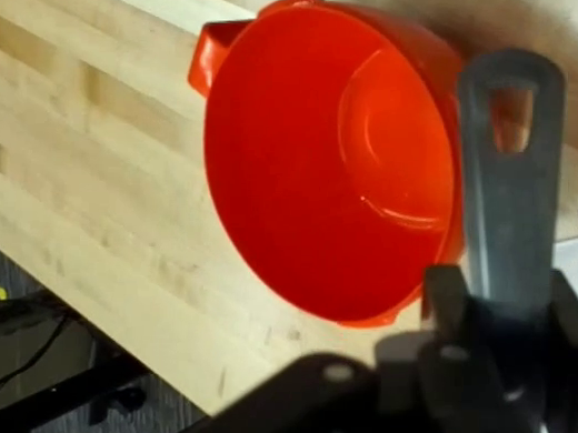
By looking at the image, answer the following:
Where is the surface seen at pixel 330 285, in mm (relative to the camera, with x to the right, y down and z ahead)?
(20, 32, 378)

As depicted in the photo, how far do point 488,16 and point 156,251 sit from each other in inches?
11.53

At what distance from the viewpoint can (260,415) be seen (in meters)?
0.110

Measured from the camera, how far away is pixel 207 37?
0.381 meters

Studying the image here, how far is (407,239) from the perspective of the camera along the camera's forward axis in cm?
40.1

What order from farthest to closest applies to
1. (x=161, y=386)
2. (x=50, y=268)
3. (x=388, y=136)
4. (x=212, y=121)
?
(x=161, y=386) → (x=50, y=268) → (x=388, y=136) → (x=212, y=121)

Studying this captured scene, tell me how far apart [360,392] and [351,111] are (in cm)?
31.3

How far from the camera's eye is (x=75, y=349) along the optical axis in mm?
1875

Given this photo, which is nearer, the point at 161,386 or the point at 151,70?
the point at 151,70

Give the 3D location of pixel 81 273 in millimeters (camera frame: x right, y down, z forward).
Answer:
(-154, 43, 626)

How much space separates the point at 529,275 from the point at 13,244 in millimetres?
603

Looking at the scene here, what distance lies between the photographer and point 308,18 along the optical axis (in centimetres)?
34.8

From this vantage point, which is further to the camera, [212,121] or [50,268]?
[50,268]

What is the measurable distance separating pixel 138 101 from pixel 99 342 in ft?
4.782

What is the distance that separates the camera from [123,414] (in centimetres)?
215.0

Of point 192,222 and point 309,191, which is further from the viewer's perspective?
point 192,222

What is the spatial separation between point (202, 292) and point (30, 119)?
19.9 cm

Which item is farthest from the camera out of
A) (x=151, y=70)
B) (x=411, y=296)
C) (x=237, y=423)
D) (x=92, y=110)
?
(x=92, y=110)

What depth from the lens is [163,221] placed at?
0.549 metres

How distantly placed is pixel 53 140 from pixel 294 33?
0.301 metres

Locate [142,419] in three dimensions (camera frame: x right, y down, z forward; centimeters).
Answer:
(-37.0, 51.9, 210.3)

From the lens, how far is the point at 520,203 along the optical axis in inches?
5.55

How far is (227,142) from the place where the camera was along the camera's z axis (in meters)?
0.389
